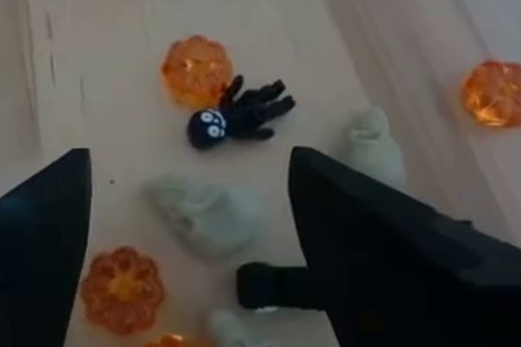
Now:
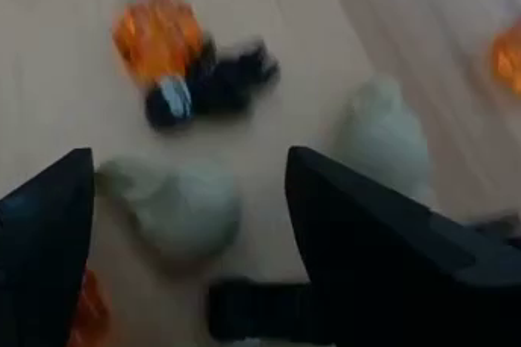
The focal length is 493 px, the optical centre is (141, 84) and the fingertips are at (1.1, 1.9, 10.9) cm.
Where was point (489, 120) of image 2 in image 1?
[458, 148]
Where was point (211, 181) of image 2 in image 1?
[239, 192]
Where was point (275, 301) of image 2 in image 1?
[285, 277]
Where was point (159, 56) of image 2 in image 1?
[198, 88]
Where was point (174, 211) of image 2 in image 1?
[210, 216]
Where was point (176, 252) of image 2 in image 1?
[213, 246]
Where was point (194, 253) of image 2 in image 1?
[227, 247]
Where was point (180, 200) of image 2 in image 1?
[214, 208]
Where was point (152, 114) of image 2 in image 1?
[193, 137]
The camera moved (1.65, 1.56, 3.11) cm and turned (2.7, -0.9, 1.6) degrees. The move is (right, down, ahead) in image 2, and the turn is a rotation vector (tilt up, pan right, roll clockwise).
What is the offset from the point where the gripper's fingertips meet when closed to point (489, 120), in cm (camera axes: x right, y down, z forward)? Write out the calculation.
Same point in image 1: (458, 148)
Lens distortion: small
Without the rotation = (458, 148) rotated by (-2.7, 0.9, -1.6) degrees = (473, 163)
Shift in y = 163 - 120 = 43 px
Pixels from centre = 163 - 84 = 79 px
Depth = (focal length · move down - pixels from centre · move ahead) / shift = (493 · 1.56 - 79 · 3.11) / 43 = (769.08 - 245.69) / 43 = 523.39 / 43 = 12.2 cm
Right of the camera = (x - centre x) · depth / focal length = (489 - 141) · 12.2 / 493 = 8.6 cm
Down from the camera = (y - centre y) · depth / focal length = (120 - 84) · 12.2 / 493 = 0.9 cm
From the fingertips = (right, down, depth) - fingertips = (8.6, 0.9, 12.2) - (1.1, 1.9, 10.9) = (7.5, -1.0, 1.3) cm
Between the fingers? no
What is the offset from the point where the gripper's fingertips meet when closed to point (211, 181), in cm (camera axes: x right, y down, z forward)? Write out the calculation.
Same point in image 1: (239, 192)
Lens distortion: small
Without the rotation = (239, 192) rotated by (-2.7, 0.9, -1.6) degrees = (252, 214)
Shift in x = 252 - 211 = 41 px
Pixels from centre = 252 - 141 = 111 px
Depth = (focal length · move right - pixels from centre · move ahead) / shift = (493 · 1.65 - 111 · 3.11) / 41 = (813.45 - 345.21) / 41 = 468.24 / 41 = 11.4 cm
Right of the camera = (x - centre x) · depth / focal length = (211 - 141) · 11.4 / 493 = 1.6 cm
Down from the camera = (y - centre y) · depth / focal length = (181 - 84) · 11.4 / 493 = 2.2 cm
From the fingertips = (right, down, depth) - fingertips = (1.6, 2.2, 11.4) - (1.1, 1.9, 10.9) = (0.5, 0.3, 0.5) cm
Between the fingers? yes
